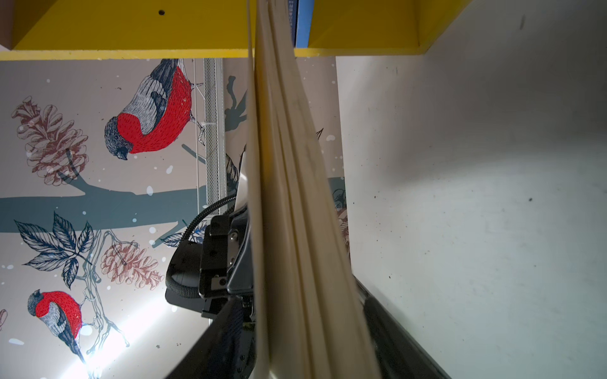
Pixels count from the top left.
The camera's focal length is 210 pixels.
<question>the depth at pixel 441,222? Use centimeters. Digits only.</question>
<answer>22.4</answer>
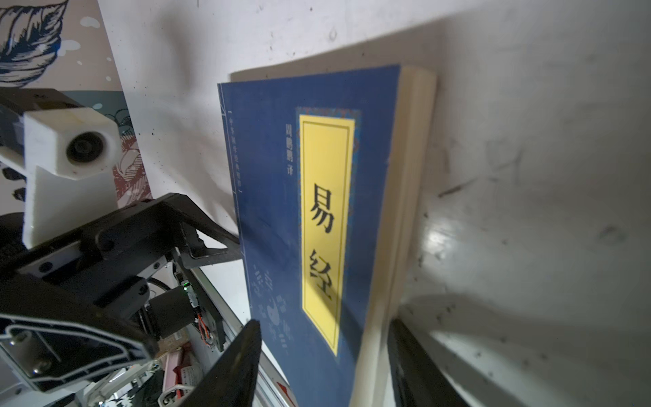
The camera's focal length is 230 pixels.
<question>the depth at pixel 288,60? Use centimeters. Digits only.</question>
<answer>10.0</answer>
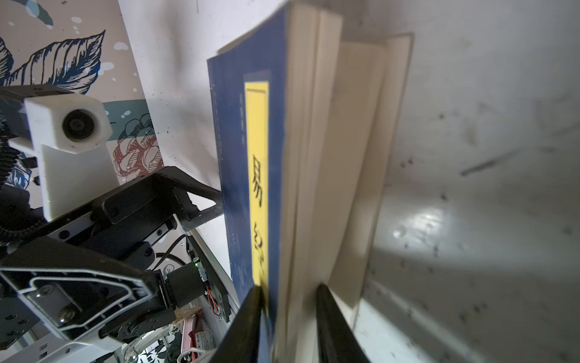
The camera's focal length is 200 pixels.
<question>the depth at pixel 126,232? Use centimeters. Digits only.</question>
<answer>17.9</answer>
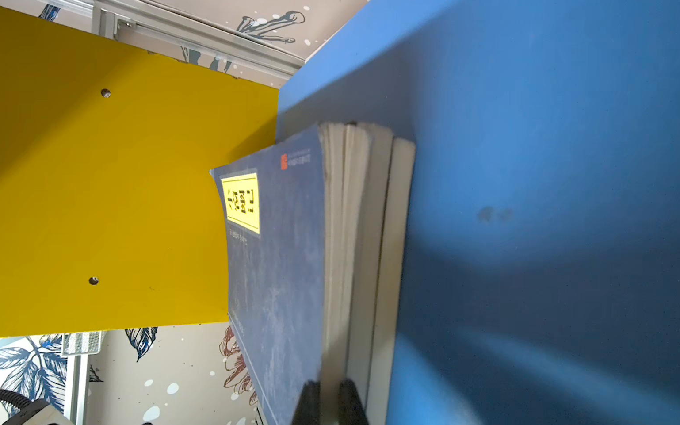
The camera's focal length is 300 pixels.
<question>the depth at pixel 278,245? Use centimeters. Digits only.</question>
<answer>13.4</answer>
